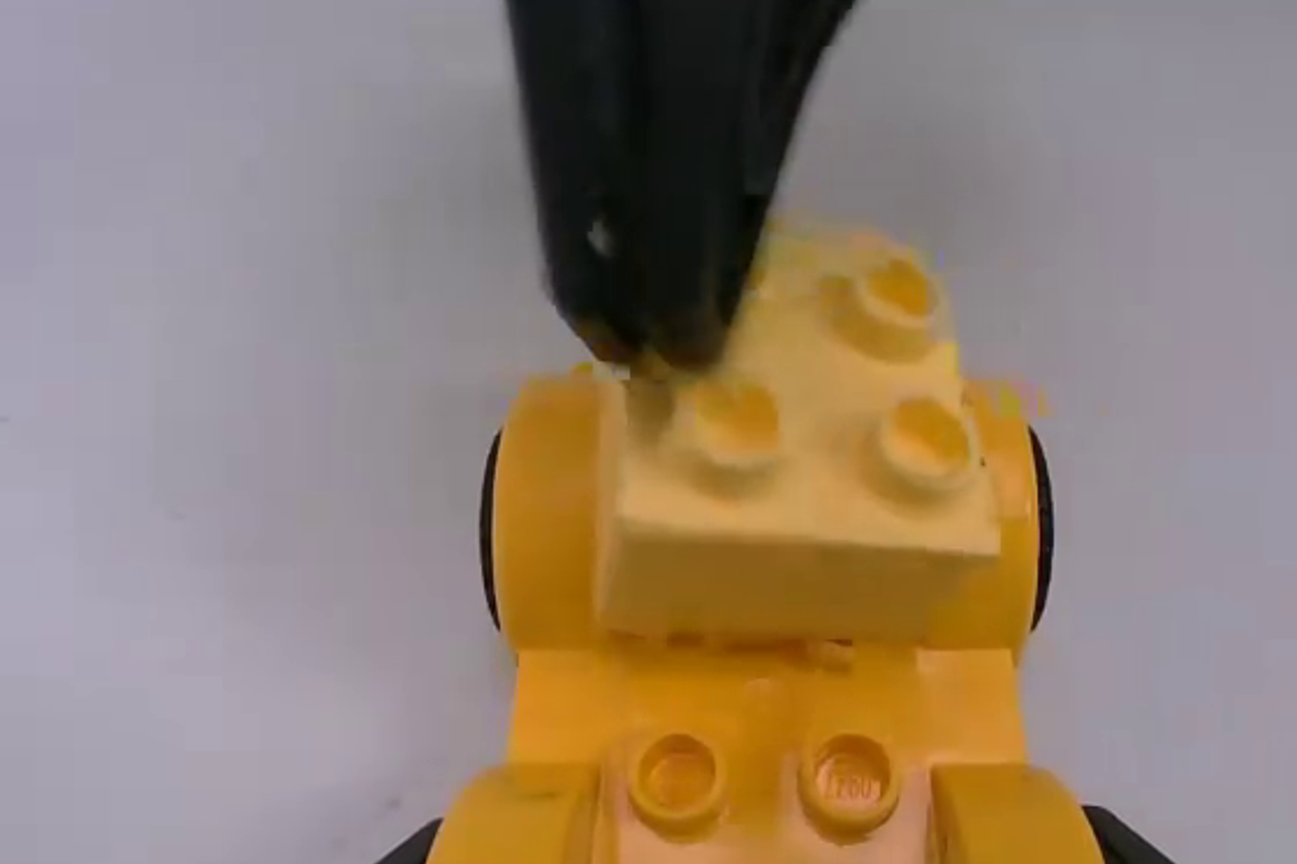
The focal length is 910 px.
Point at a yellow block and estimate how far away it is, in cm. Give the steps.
Pixel: (809, 577)
Edge pixels: (798, 639), (805, 233)
Size in the image = √((805 − 798)² + (639 − 233)²) = 406 px
True size ≈ 3.8 cm
Depth = focal length × true size / size in the image = 910 × 3.8 / 406 = 8.5 cm
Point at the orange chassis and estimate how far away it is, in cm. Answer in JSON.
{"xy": [767, 677], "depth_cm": 9.2}
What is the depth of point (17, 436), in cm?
13.2
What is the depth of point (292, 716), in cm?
11.1
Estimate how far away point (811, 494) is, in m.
0.074
